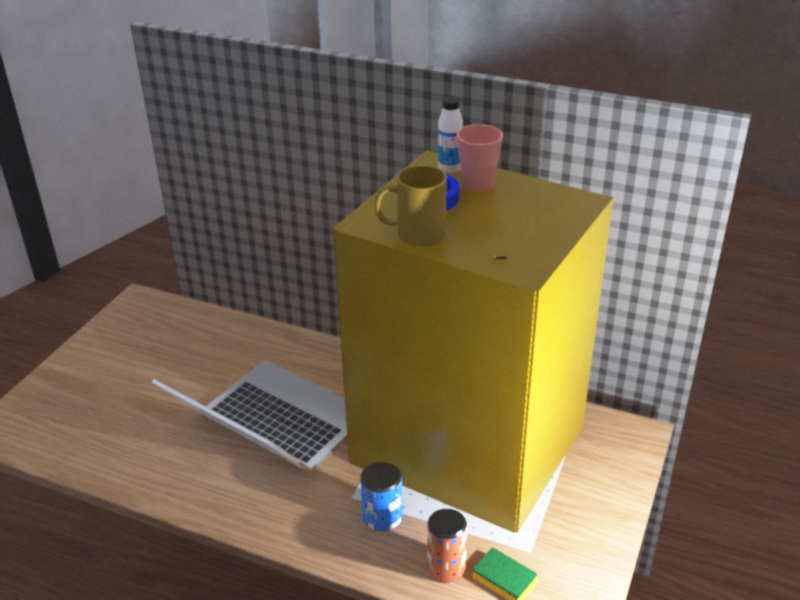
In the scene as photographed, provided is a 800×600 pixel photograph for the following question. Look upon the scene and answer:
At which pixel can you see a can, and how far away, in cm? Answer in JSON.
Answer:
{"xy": [446, 545], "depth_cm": 156.9}

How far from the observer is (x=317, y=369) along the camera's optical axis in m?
2.095

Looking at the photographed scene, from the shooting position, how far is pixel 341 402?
78.29 inches

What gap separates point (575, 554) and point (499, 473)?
0.204 m

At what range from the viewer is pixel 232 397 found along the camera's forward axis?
6.578ft

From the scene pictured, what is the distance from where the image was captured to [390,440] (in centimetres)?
175.7

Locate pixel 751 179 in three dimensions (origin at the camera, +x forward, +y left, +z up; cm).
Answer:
(416.2, -154.7, 53.0)

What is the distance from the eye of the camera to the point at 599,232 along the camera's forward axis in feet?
5.246

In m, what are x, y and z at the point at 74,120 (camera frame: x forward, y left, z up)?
(3.517, 1.211, 0.668)

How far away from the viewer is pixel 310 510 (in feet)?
5.796

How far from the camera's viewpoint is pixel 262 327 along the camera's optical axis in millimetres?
2221

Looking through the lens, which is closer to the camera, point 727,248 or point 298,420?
point 298,420

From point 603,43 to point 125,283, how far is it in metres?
2.380

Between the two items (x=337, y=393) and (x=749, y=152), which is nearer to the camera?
(x=337, y=393)

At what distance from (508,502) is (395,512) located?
20.3 centimetres

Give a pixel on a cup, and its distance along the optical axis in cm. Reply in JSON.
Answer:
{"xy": [479, 156], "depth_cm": 158.5}

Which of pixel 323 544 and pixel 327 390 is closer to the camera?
pixel 323 544

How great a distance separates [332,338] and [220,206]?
0.476 meters

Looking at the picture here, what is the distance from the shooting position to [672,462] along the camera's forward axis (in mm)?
2244
